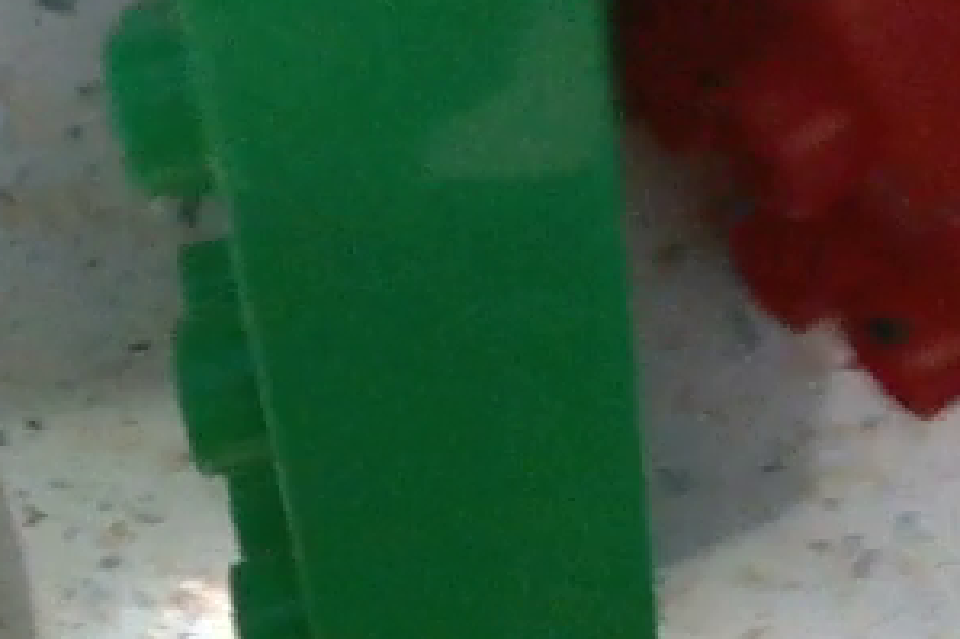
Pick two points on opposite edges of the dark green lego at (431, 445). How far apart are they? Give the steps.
Physical size ≈ 2.3 cm
Edges: (230, 485), (637, 406)
Size in pixels = √((637 - 230)² + (485 - 406)²) = 415 px
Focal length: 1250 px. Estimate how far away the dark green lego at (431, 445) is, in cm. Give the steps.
Depth = focal length × physical size / size in pixels = 1250 × 2.3 / 415 = 6.9 cm
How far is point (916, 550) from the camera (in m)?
0.108
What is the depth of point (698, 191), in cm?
9.4
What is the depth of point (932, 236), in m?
0.066
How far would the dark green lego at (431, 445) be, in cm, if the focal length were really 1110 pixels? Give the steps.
Depth = focal length × physical size / size in pixels = 1110 × 2.3 / 415 = 6.2 cm
